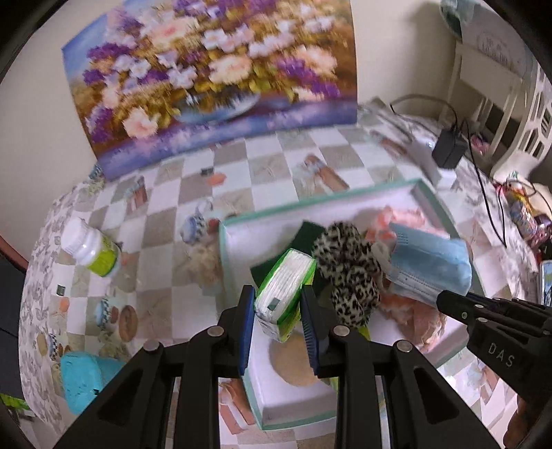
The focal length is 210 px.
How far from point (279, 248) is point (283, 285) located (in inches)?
5.27

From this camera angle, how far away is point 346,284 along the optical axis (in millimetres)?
180

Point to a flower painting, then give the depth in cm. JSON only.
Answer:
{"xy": [213, 75], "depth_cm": 28.8}

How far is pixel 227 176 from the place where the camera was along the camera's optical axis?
0.331 m

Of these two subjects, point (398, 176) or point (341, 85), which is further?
point (341, 85)

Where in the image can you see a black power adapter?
(448, 146)

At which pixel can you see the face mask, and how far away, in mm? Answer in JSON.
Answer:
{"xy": [427, 265], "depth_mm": 146}

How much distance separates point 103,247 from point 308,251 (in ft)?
0.911

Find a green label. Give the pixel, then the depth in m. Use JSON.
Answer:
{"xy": [103, 260], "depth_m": 0.228}

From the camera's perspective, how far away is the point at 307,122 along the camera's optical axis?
1.251ft

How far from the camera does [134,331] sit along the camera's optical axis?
21.6cm

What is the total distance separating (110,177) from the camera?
1.256ft

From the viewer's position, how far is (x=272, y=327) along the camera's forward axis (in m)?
0.117

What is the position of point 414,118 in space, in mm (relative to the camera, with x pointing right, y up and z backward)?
(373, 317, -409)

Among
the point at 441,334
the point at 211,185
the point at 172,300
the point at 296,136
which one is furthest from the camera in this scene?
the point at 296,136

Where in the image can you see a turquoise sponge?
[81,379]

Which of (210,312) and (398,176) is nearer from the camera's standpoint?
(210,312)

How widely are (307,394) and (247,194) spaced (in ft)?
0.885

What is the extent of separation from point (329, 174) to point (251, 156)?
0.138 metres

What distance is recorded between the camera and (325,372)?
0.206 feet

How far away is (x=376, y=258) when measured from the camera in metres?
0.175

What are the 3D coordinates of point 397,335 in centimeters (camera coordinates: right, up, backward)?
(13.5, -10.8, -18.6)

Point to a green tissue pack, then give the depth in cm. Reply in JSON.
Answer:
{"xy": [286, 286], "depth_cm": 12.0}
